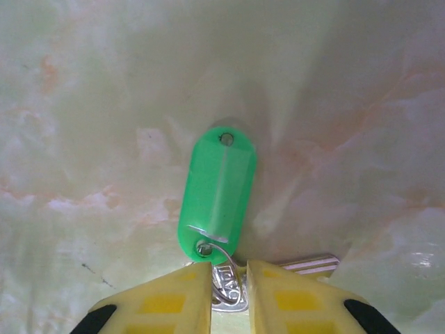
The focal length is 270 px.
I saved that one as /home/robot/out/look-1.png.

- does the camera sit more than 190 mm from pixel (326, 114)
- Nope.
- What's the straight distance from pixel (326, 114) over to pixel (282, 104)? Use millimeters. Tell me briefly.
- The distance separating pixel (326, 114) and pixel (282, 104) is roughly 14 mm.
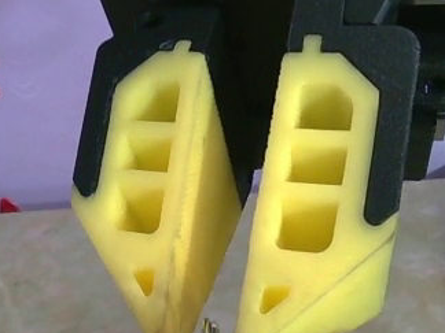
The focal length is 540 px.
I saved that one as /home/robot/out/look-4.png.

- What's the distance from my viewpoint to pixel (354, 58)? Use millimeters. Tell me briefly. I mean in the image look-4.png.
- From the lens, pixel (354, 58) is about 108 mm away.
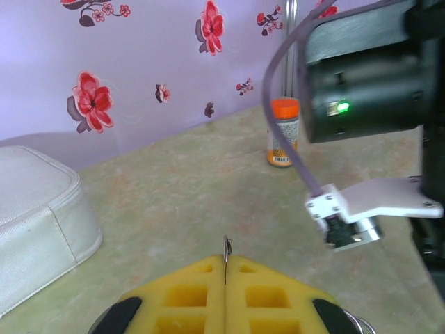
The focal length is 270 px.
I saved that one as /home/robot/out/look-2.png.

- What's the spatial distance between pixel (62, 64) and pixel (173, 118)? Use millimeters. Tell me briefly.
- The distance of pixel (62, 64) from pixel (173, 118) is about 258 mm.
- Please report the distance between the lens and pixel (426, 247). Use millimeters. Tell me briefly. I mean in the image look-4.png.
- The range from the camera to pixel (426, 247) is 528 mm.
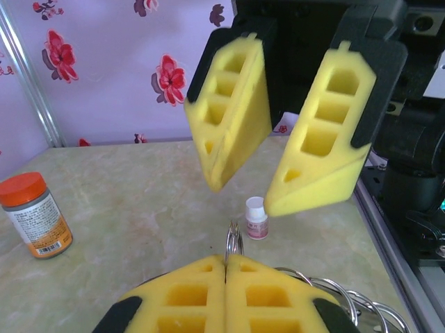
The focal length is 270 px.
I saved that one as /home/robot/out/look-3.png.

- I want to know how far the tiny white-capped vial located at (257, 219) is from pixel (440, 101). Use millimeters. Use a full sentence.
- Measured in 3D, the distance from the tiny white-capped vial located at (257, 219) to pixel (440, 101) is 232 mm.
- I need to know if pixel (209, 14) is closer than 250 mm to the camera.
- Nope.
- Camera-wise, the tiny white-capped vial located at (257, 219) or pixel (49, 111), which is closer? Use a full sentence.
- Between the tiny white-capped vial located at (257, 219) and pixel (49, 111), the lens is nearest to the tiny white-capped vial located at (257, 219).
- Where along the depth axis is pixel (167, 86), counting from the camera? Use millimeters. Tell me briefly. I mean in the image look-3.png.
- Along the camera's viewing axis, pixel (167, 86) is 665 mm out.
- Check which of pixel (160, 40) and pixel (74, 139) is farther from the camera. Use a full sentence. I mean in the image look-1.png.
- Between pixel (160, 40) and pixel (74, 139), the more distant from the lens is pixel (74, 139).
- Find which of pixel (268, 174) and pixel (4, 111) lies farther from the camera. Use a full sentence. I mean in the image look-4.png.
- Comparing pixel (268, 174) with pixel (4, 111), the object at greater depth is pixel (4, 111).
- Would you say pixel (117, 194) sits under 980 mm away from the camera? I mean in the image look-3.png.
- Yep.
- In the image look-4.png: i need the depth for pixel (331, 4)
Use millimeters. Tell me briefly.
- The depth at pixel (331, 4) is 113 mm.
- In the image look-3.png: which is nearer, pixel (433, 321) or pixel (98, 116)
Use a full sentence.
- Pixel (433, 321) and pixel (98, 116) differ in depth, and the closer of them is pixel (433, 321).
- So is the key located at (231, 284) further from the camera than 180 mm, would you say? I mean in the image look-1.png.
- Nope.
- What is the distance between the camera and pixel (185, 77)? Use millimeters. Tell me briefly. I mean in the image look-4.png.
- Pixel (185, 77) appears at a camera distance of 116 mm.
